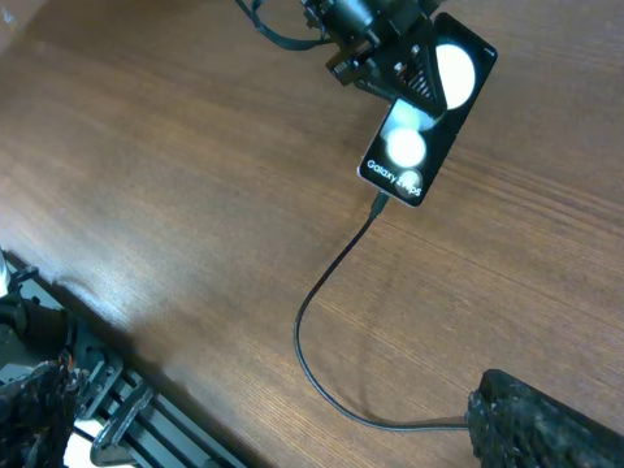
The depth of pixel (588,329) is 352 millimetres.
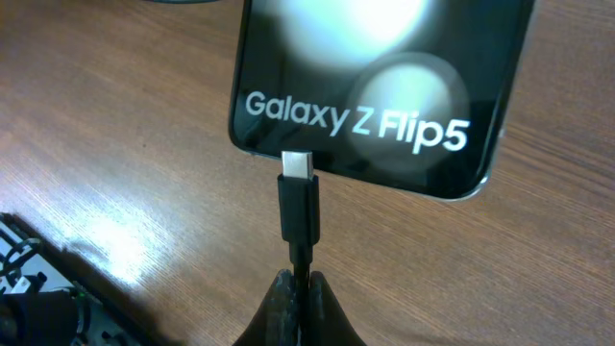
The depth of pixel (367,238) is 301 millimetres.
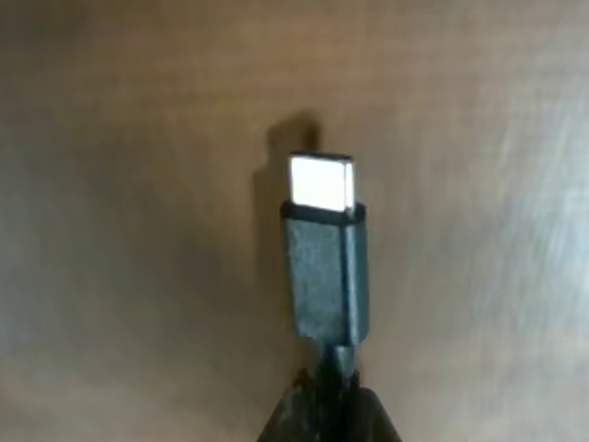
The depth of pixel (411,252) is 86 millimetres.
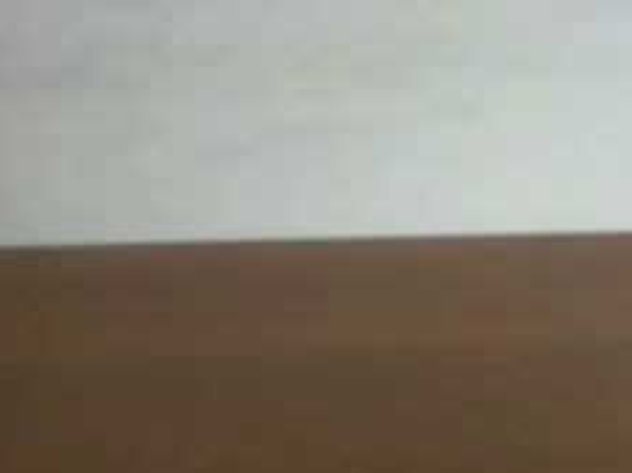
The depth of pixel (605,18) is 603 millimetres.
